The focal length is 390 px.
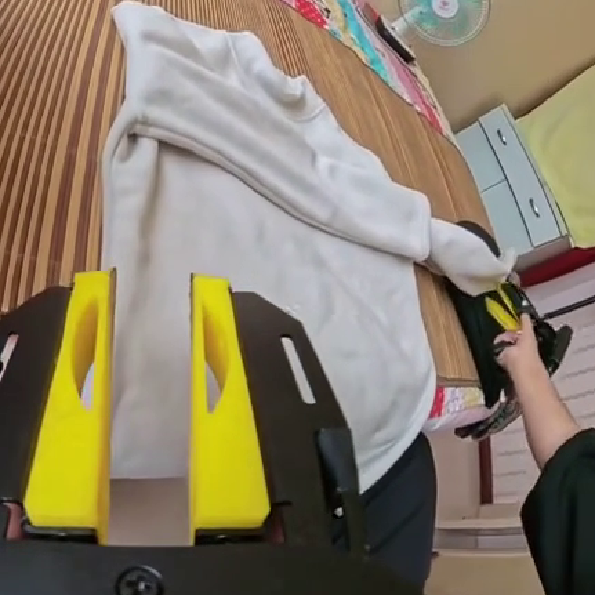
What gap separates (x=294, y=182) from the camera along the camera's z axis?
44.4 cm

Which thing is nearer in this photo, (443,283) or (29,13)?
(29,13)

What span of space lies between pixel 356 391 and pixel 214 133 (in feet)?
1.017

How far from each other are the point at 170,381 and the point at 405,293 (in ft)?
1.320

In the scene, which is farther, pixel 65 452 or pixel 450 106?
pixel 450 106

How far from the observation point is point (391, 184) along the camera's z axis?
579mm

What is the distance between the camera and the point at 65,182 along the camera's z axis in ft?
0.801

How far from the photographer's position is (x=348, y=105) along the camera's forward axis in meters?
0.758

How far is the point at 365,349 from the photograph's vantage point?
462 mm

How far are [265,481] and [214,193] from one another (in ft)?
1.055

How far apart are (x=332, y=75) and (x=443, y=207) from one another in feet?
1.467

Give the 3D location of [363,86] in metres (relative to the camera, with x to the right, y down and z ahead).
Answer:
(0.193, -0.505, 0.898)

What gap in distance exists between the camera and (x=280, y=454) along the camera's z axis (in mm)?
76

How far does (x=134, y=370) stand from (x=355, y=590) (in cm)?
23.4

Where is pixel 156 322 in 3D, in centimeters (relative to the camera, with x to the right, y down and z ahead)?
(-10.1, 1.9, 27.0)

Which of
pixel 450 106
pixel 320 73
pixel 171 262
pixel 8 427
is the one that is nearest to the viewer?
pixel 8 427

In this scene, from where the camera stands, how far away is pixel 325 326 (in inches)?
16.64

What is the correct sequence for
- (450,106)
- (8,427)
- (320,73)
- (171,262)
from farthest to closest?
(450,106) → (320,73) → (171,262) → (8,427)

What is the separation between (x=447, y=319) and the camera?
2.491 ft

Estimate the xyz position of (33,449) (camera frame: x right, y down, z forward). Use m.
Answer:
(-0.048, 0.030, 0.059)

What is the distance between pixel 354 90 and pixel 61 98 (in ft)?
2.371

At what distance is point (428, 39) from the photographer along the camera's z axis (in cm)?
147.4

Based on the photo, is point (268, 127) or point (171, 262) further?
point (268, 127)
